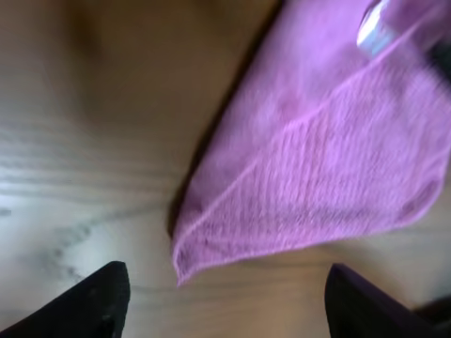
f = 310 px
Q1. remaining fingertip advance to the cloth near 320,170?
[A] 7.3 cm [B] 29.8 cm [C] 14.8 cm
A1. C

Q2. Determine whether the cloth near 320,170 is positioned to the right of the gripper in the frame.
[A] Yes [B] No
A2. A

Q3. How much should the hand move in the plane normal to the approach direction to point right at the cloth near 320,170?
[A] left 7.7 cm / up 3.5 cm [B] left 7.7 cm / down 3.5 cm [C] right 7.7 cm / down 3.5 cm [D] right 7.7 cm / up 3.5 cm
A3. C

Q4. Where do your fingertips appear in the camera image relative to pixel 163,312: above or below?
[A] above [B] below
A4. A

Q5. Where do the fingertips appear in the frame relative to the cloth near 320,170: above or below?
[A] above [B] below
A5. B

